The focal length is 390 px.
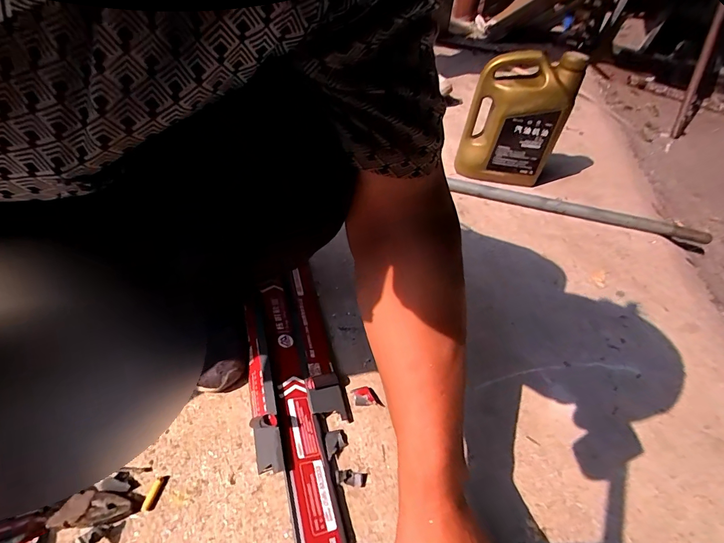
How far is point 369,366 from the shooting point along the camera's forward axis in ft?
1.79

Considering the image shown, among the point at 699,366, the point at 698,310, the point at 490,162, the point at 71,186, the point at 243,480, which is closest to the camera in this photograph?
the point at 71,186

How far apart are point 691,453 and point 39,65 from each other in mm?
716

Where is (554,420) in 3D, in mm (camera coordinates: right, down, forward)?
(255, 197, 515)

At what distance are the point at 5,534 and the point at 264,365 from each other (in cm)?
28.5

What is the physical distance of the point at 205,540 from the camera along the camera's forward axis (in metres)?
0.40

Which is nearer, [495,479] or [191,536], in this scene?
[191,536]

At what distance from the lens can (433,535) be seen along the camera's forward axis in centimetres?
27.5

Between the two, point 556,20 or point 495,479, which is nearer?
point 495,479

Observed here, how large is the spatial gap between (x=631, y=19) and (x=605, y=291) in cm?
173.3

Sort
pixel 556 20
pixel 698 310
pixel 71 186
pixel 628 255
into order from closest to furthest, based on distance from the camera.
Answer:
pixel 71 186 < pixel 698 310 < pixel 628 255 < pixel 556 20

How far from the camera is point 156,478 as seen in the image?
42.8 cm

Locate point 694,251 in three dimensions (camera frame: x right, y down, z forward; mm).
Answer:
(703, -42, 823)

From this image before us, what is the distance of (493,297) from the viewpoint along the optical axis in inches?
26.52

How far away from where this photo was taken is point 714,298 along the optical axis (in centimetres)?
71.1

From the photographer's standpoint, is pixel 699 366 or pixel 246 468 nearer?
pixel 246 468

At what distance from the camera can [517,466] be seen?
18.61 inches

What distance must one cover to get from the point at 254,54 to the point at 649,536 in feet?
1.94

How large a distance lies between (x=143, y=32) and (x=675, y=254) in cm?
93.7

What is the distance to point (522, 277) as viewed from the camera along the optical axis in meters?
0.70

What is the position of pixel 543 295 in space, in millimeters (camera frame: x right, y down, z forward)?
(306, 40, 658)

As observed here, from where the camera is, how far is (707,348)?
0.60m

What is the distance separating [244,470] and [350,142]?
39.2cm
